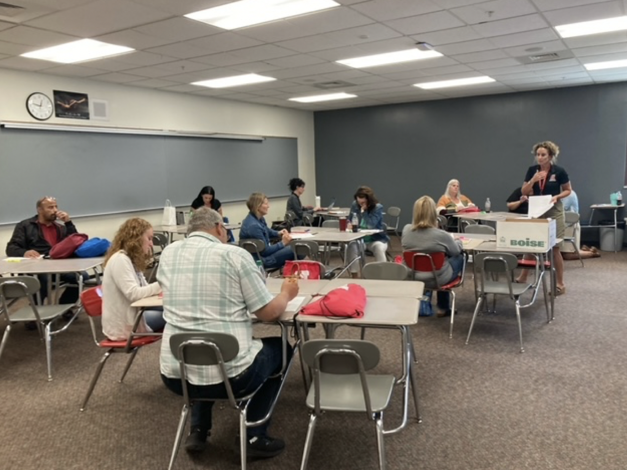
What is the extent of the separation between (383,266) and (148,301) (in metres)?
1.64

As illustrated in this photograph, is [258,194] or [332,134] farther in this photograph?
[332,134]

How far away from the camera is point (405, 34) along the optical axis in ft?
16.4

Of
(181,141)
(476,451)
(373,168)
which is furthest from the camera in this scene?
(373,168)

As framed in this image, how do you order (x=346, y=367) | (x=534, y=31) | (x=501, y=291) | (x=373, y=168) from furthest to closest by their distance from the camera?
(x=373, y=168) → (x=534, y=31) → (x=501, y=291) → (x=346, y=367)

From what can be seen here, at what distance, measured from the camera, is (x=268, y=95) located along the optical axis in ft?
28.9

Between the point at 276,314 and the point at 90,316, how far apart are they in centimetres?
177

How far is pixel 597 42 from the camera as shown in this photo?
5.63 meters

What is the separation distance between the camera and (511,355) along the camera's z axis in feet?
12.6

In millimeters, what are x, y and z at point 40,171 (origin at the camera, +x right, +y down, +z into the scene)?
(-3430, -797, 6335)

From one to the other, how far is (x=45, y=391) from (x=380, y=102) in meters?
8.57

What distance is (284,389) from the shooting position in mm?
3342

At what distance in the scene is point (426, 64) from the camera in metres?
6.57

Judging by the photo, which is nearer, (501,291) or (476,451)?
(476,451)

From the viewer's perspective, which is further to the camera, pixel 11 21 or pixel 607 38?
pixel 607 38

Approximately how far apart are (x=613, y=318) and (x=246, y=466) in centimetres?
384

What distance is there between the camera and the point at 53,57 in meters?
5.53

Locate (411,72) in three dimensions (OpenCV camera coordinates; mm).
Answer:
(1384, -2295, 7092)

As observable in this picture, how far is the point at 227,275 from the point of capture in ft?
7.30

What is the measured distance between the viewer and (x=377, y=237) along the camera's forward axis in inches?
238

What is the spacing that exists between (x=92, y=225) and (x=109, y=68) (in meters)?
2.18

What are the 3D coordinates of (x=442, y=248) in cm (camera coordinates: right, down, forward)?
(109, 11, 426)

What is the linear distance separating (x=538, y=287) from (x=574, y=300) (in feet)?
3.62
